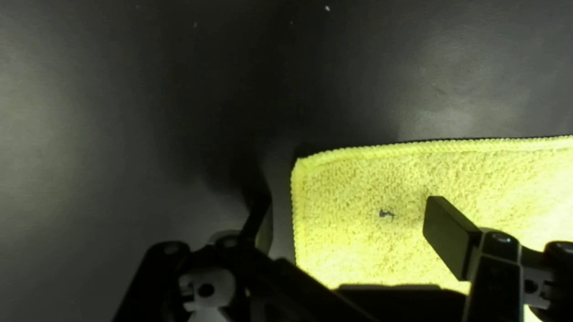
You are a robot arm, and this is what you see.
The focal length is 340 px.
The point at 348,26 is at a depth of 13 cm.
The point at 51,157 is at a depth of 14 cm.
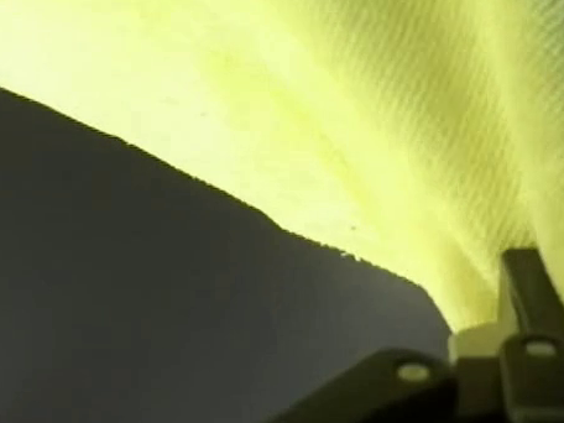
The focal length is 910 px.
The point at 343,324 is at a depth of 33 cm.
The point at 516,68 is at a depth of 16 cm.
